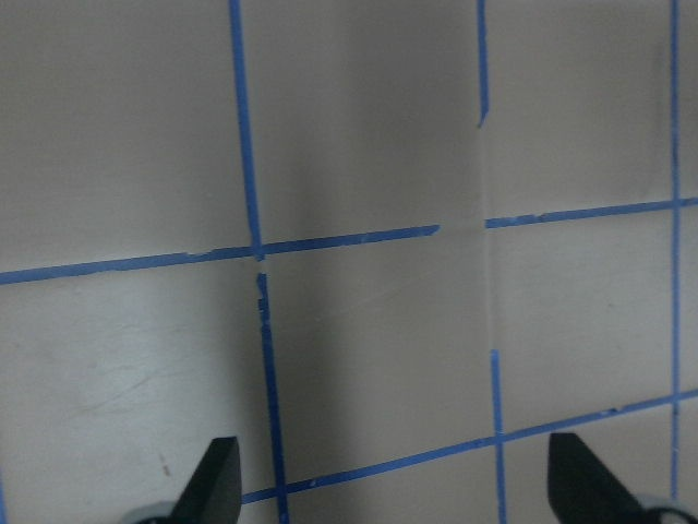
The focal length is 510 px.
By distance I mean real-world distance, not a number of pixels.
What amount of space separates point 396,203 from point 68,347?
32.8 cm

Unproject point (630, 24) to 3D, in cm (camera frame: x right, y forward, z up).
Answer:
(31.0, 55.9, 26.6)

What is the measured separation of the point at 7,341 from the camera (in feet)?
1.40

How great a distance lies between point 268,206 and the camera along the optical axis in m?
0.47

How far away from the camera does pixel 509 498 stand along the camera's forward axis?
22.53 inches

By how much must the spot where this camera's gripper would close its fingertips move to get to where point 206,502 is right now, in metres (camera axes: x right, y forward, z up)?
(-0.045, -0.046, 0.003)

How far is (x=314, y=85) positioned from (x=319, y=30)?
5.1 centimetres

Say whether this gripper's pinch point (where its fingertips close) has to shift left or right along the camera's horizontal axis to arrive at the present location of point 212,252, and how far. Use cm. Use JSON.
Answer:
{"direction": "left", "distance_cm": 14.1}

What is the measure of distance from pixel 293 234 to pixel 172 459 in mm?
238

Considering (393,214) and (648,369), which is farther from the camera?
(648,369)

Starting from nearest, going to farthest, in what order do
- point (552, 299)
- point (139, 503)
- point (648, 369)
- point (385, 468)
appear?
point (139, 503) < point (385, 468) < point (552, 299) < point (648, 369)

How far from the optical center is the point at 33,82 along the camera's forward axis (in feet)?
1.37

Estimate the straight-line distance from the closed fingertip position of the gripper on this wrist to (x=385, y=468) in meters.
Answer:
0.40

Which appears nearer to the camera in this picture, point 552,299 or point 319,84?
point 319,84

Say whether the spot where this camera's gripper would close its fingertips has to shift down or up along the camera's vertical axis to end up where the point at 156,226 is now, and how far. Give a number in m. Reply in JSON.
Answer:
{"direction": "up", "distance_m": 0.091}

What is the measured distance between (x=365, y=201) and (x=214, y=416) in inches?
9.91

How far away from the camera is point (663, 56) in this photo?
0.57m

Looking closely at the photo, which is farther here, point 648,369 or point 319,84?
point 648,369

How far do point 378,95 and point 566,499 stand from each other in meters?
0.43

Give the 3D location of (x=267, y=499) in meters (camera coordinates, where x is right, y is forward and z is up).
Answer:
(-0.083, 0.497, -0.231)

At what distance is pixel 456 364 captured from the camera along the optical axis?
539mm

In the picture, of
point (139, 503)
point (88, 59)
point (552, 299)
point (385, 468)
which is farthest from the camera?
point (552, 299)

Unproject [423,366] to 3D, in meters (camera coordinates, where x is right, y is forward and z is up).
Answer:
(0.075, 0.529, -0.107)

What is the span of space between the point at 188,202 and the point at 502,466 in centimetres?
43.7

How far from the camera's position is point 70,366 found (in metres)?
0.44

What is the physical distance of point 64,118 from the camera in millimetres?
425

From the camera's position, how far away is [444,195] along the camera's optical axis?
520 millimetres
